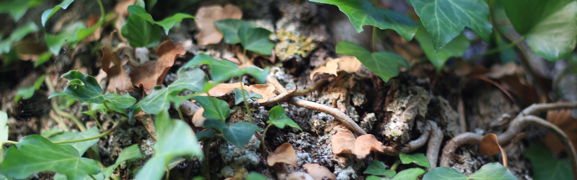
Before I go further, how long is the curled dry leaf at <157, 66>? Measure in inches. Say it as you would aloud. -> two inches
What is the true length of the green ivy leaf at <92, 91>, not its size in pixels? Measure in inches. Say it as you would aloud. -> two inches
Please estimate how far the climbing ivy stem at <93, 137> lies from the curled dry leaf at <157, 66>. Measure in inches. Say it as you would aloud. -> three inches
From the camera, how far is the green ivy leaf at <92, 91>? Measure in inches. Say it as you would aloud. -> nine inches
